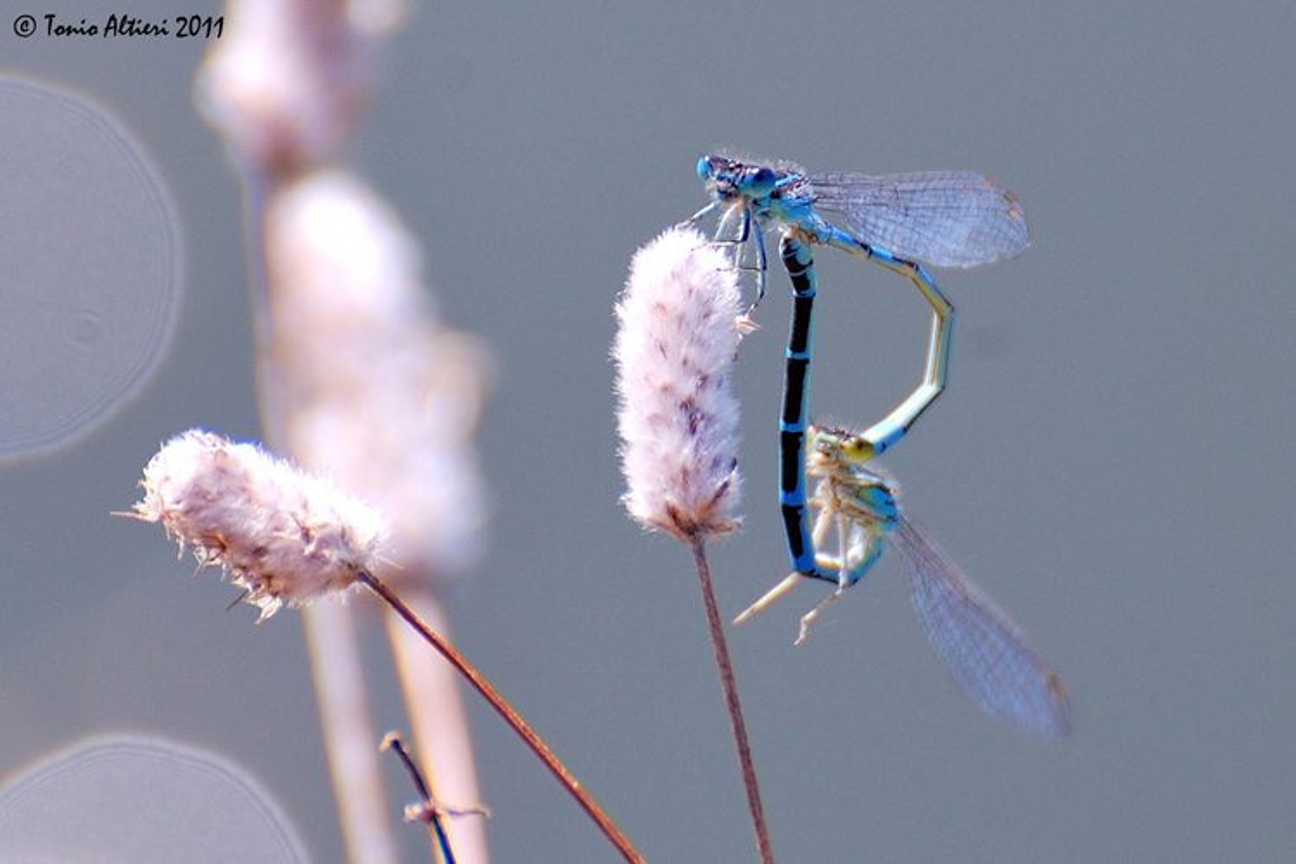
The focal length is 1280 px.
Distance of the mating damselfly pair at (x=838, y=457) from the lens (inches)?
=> approximately 3.4 inches
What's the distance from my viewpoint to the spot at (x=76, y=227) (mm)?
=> approximately 115 millimetres
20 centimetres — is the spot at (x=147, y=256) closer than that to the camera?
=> yes
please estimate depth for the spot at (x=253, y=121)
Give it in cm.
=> approximately 8.7 centimetres
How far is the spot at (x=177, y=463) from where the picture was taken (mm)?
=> approximately 55 millimetres
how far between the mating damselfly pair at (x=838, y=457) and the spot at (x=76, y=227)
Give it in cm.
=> approximately 7.3 centimetres
